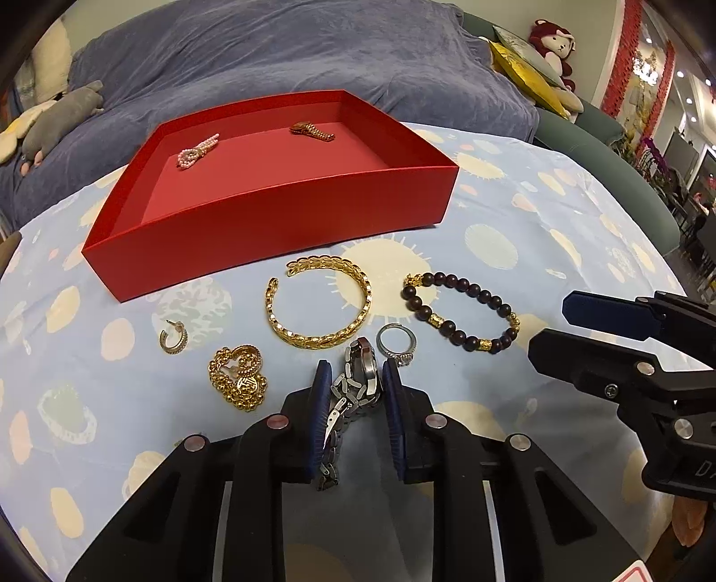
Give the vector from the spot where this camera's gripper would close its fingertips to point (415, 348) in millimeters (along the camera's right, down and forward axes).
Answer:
(29, -10, 10)

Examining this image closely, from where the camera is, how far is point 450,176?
0.526 feet

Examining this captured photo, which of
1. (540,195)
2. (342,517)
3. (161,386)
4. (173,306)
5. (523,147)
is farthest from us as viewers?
(523,147)

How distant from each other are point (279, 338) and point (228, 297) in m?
0.041

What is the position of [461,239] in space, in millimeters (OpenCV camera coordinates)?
(77, -46, 197)

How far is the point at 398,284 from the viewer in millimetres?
164

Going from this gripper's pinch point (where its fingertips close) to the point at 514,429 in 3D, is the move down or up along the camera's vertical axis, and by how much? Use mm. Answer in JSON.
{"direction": "down", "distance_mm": 31}

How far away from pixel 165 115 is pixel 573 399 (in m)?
0.926

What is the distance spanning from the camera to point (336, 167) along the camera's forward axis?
0.238 metres

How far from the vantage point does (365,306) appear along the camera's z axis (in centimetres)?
14.4

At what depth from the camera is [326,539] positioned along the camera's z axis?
8.2cm

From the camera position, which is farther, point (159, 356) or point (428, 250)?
point (428, 250)

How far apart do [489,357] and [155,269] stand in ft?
0.650

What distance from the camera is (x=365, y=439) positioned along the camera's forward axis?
0.362 feet

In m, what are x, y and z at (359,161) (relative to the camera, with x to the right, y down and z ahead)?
(-0.001, -0.136, 0.248)

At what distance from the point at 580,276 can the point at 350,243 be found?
0.202 m

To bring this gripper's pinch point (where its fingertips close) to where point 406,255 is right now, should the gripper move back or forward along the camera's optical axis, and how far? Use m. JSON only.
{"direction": "forward", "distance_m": 0.049}

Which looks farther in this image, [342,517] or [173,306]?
[173,306]

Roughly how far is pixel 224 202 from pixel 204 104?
694 millimetres

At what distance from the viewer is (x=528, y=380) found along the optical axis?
5.21 inches

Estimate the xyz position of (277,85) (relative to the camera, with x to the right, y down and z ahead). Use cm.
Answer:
(-22.1, -57.8, 55.3)

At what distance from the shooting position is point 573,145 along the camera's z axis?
717mm

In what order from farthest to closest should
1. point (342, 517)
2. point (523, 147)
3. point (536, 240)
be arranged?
point (523, 147) > point (536, 240) > point (342, 517)

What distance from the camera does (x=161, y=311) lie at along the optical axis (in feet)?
0.439

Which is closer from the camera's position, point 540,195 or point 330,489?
point 330,489

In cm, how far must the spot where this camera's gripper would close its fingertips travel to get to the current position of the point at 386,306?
4.2

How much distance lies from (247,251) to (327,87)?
710mm
